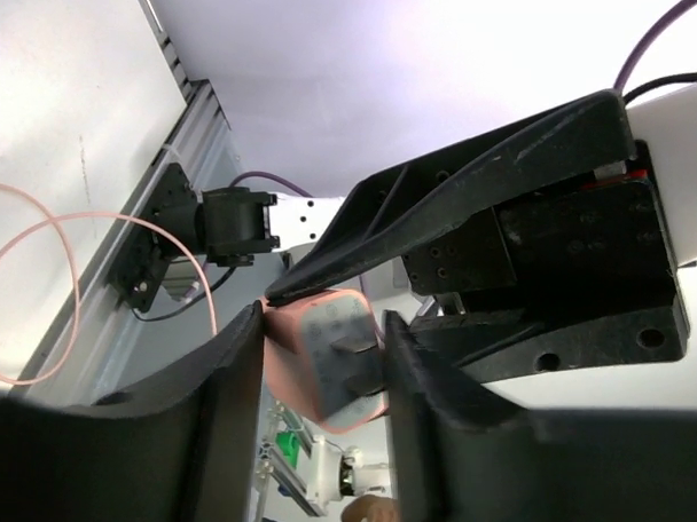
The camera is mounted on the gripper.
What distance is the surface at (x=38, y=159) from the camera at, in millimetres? 384
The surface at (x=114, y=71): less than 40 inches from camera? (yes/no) Yes.
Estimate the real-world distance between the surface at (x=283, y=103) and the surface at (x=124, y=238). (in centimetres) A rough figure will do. 36
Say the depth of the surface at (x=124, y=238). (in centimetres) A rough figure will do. 48
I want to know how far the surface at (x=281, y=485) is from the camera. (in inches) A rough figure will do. 38
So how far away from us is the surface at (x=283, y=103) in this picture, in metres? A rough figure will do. 0.72
